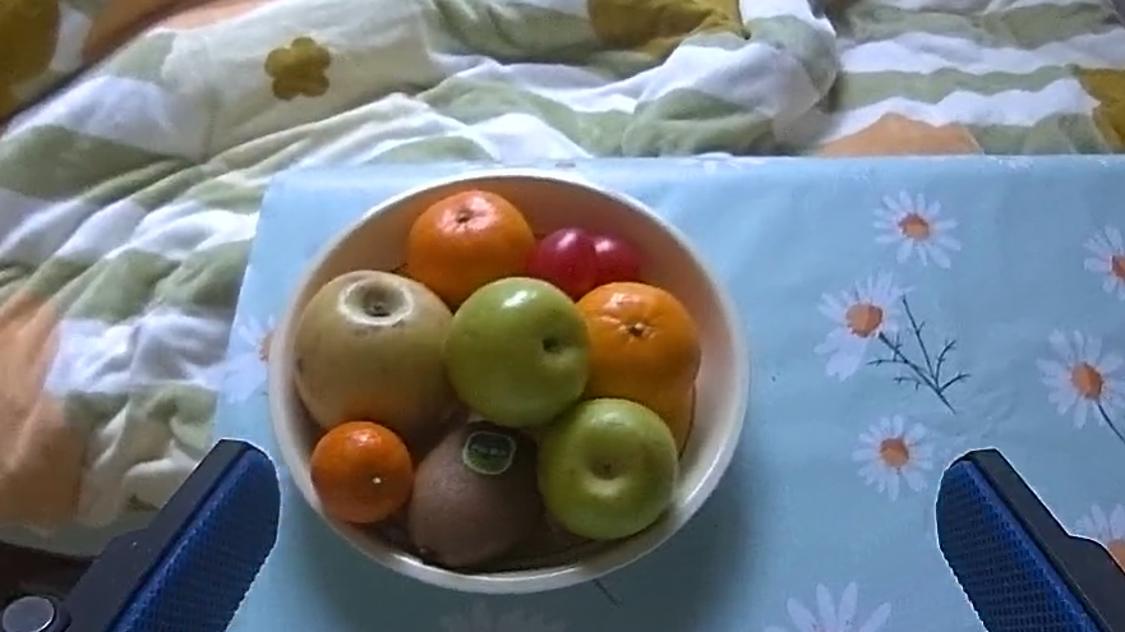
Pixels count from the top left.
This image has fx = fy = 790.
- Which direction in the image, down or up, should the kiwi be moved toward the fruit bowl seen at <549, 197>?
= up
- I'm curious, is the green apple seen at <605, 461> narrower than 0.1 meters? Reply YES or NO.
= YES.
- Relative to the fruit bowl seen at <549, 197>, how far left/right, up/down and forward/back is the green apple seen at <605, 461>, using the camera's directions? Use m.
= right 0.03, then down 0.10, then back 0.12
